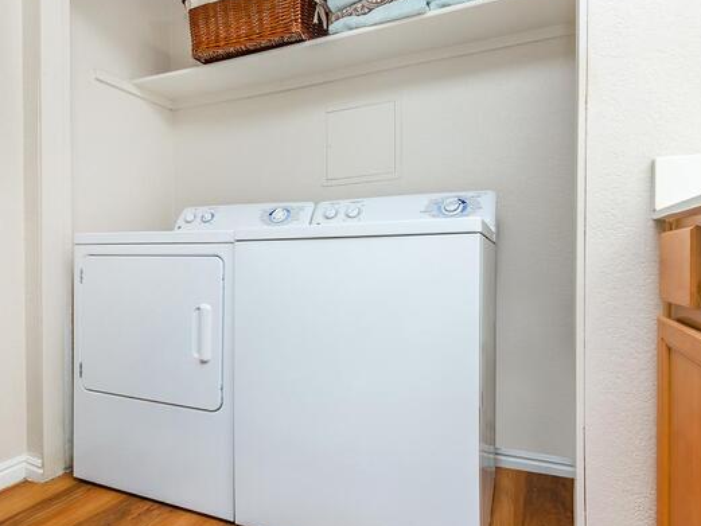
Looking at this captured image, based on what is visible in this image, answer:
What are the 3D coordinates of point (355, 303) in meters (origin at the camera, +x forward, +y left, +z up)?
(1.26, -0.01, -0.11)

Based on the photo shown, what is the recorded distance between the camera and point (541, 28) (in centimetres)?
173

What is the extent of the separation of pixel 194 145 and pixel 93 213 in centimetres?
65

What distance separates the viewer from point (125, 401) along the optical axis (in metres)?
1.58

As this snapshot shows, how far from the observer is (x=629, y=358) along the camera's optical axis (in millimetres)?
1060

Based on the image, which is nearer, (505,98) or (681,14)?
(681,14)

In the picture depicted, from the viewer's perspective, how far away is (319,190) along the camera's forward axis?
206 cm

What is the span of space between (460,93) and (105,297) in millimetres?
1552

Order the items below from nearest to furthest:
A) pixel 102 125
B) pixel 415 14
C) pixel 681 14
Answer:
pixel 681 14
pixel 415 14
pixel 102 125

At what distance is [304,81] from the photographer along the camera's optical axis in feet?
6.79

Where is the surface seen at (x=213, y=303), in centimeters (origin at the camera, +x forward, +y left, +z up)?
(145, 44, -13)

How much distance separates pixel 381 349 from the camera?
1232 mm

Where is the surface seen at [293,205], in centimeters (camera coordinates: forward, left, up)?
(192, 24, 24)

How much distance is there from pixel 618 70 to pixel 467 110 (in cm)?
80

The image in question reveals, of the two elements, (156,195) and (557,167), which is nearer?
(557,167)

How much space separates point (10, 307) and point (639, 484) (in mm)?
1990

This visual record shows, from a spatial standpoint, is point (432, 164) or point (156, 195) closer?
point (432, 164)

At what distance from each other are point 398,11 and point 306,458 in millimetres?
1487

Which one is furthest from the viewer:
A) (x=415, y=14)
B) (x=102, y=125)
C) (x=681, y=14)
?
(x=102, y=125)

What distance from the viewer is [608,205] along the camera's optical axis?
3.55 feet

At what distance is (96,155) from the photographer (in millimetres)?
1896

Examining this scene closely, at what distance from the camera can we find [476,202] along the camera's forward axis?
166 centimetres

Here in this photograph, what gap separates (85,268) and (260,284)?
2.52 feet
